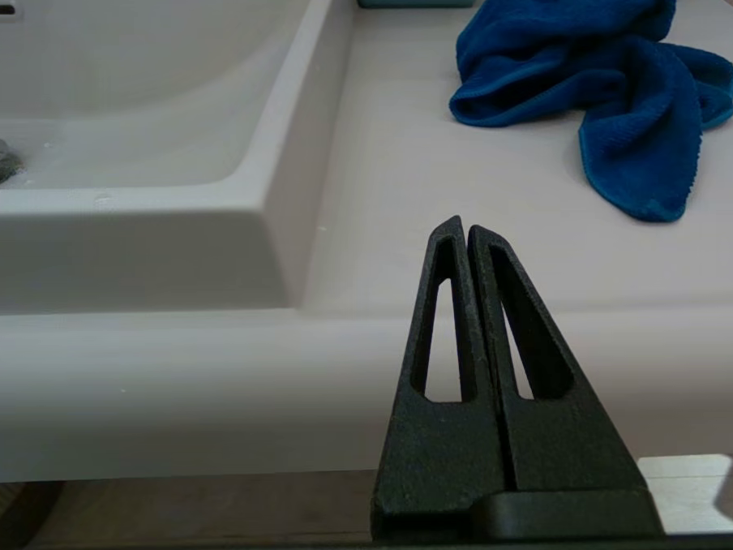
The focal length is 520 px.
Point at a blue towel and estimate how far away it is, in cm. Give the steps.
Position in the image: (600, 71)
Edge pixels: (485, 1), (714, 127)
Apparent size = √((714 - 485)² + (127 - 1)²) = 261 px
Real size ≈ 17.5 cm
Depth = focal length · real size / apparent size = 520 · 17.5 / 261 = 34.9 cm
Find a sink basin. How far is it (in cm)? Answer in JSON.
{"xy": [123, 79], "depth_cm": 45.4}
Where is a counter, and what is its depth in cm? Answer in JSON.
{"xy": [479, 169], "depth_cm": 31.1}
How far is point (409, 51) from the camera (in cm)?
43.6
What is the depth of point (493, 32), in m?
0.33
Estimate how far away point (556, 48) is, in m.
0.32
